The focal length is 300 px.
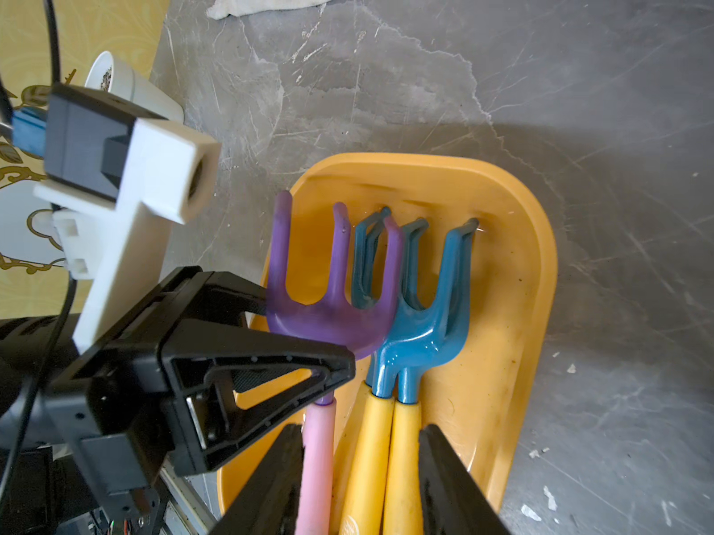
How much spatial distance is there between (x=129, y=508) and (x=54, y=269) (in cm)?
58.0

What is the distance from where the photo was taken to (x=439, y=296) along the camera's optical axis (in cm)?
16.8

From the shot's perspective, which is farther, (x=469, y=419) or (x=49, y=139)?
(x=469, y=419)

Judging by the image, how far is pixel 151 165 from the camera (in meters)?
0.108

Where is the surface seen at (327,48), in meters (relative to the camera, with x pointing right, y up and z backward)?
(-0.029, 0.202, -0.299)

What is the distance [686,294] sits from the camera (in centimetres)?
14.9

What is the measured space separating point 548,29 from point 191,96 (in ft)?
1.422

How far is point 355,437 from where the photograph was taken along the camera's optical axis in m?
0.199

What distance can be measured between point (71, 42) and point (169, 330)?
62.4 centimetres

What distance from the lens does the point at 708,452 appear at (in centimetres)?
13.8

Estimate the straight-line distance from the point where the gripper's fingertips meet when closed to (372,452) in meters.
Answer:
0.102

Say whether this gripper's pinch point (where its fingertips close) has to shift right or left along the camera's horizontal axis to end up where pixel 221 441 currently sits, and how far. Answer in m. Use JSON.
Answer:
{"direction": "left", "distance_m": 0.060}

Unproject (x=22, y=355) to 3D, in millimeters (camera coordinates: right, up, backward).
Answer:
(-145, -36, -128)

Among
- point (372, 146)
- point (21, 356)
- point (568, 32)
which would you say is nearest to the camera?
point (21, 356)

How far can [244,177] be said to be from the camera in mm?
340

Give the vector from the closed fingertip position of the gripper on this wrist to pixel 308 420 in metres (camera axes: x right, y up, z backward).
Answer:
(-0.026, -0.029, -0.073)

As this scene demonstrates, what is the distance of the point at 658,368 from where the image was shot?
151mm

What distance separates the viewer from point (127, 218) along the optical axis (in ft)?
0.367

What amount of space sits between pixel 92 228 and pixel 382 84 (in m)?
0.232

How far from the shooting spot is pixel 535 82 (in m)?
0.197

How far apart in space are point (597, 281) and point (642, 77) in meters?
0.109

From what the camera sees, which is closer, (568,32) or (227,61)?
(568,32)

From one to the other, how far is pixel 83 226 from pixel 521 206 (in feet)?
0.583

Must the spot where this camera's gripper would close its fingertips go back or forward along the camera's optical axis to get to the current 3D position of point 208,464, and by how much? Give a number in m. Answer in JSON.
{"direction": "forward", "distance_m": 0.039}

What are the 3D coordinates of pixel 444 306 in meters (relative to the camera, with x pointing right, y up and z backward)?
(0.048, -0.020, -0.166)

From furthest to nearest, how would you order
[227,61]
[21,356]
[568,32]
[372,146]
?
[227,61] → [372,146] → [568,32] → [21,356]
